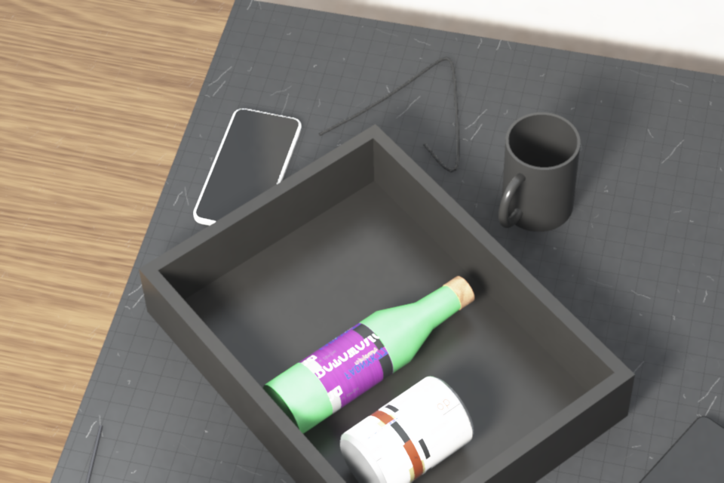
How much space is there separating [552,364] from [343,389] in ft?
0.719

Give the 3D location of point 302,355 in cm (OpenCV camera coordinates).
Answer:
(-6.0, 11.5, 190.3)

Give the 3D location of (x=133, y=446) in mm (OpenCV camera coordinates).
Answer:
(-223, 200, 1848)

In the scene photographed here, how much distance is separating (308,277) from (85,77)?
1.247 meters

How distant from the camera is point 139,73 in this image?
310.5 centimetres

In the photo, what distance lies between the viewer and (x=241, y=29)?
85.69 inches

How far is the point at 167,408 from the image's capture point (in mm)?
1873

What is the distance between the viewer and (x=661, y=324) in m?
1.920

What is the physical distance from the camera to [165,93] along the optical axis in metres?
3.078

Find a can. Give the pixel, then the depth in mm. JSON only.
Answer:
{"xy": [408, 435], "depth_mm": 1763}

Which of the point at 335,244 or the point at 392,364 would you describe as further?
the point at 335,244

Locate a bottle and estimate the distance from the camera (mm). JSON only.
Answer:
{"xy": [363, 356], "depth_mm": 1834}

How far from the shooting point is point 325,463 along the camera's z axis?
1.746 meters

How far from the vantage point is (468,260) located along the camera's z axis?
6.369 feet

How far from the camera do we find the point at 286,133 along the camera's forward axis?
207.1cm

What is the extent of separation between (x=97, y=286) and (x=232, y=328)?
0.963m

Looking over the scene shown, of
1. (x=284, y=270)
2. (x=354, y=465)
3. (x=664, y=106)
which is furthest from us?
(x=664, y=106)

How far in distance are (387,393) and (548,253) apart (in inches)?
9.51

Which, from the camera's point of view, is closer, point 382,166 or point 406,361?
point 406,361
